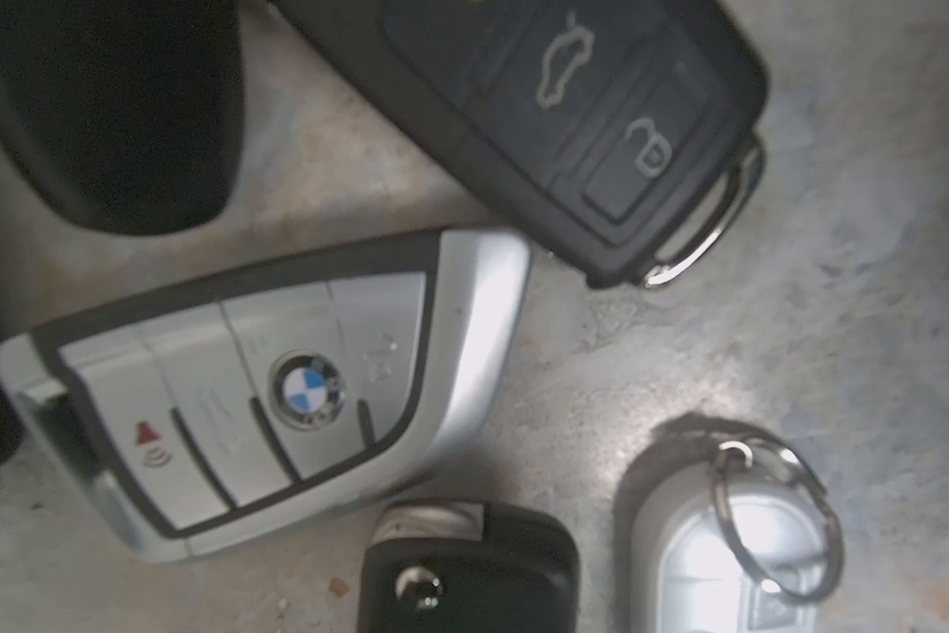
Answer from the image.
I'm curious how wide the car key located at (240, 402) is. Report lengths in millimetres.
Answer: I'd say 35 millimetres.
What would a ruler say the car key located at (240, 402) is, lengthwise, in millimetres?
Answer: 69 millimetres or so.
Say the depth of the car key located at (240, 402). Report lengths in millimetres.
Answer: About 70 millimetres from the camera.
